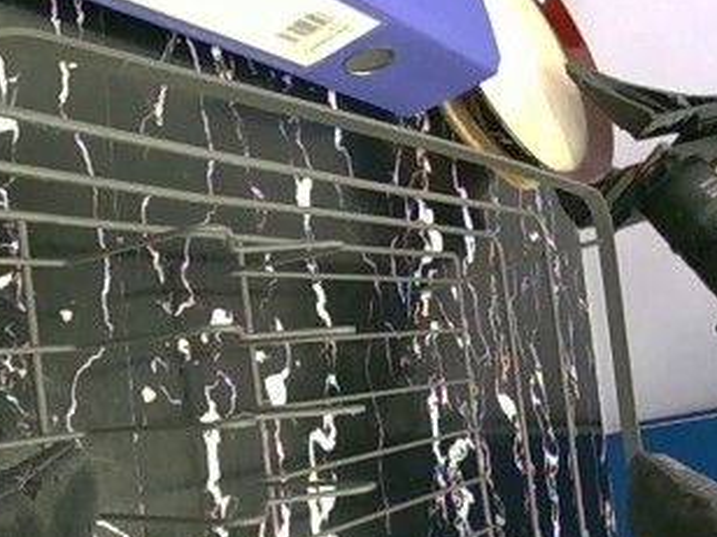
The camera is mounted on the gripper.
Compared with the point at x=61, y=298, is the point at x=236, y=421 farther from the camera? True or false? true
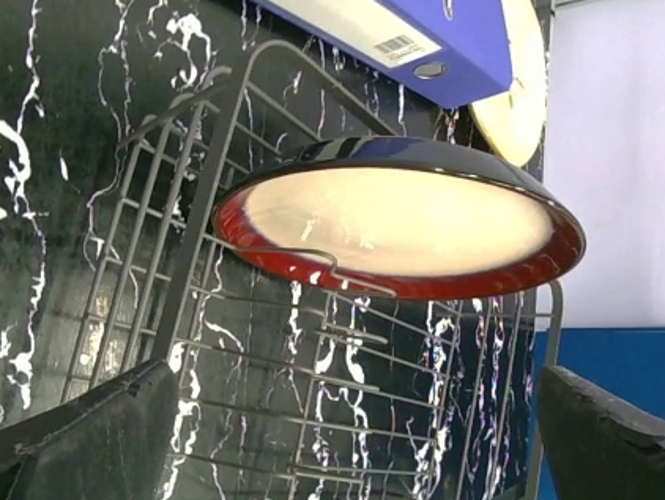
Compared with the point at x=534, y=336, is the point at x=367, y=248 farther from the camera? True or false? false
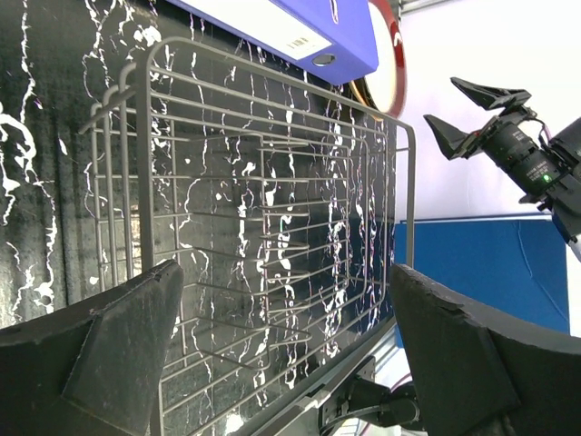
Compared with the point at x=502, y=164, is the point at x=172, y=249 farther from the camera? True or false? false
